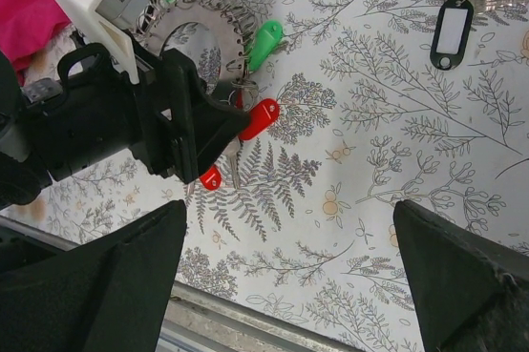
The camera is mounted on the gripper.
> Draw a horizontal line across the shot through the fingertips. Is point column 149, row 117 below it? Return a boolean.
false
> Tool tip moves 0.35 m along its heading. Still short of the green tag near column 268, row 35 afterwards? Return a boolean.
false
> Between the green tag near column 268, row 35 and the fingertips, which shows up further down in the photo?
the fingertips
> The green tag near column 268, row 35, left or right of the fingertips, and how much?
0.021 m left
